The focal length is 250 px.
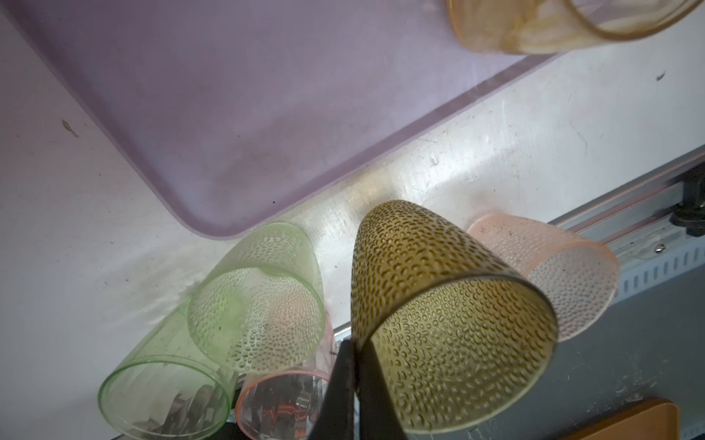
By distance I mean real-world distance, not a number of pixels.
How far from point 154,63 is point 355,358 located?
190mm

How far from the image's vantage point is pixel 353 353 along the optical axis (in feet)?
0.281

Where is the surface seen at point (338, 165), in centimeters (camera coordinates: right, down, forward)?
(-1.2, -3.5, 18.3)

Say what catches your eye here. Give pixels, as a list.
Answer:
- olive glass [439, 305]

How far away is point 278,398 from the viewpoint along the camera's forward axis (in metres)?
0.235

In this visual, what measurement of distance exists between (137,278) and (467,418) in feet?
0.812

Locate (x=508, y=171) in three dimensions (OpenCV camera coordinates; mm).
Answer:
(128, -36, 205)

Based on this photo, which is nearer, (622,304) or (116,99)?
(116,99)

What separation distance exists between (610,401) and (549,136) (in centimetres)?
38.4

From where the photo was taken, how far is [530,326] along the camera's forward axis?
0.332 feet

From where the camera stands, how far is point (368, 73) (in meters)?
0.163

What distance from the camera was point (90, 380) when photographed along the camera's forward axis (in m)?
0.233

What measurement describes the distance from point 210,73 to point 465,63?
0.546 ft

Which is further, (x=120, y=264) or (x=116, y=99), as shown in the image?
(x=120, y=264)

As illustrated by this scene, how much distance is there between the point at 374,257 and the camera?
108 mm

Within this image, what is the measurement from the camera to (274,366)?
15.3 cm

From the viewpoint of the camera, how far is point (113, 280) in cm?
19.9

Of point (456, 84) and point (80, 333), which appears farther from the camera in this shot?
point (80, 333)
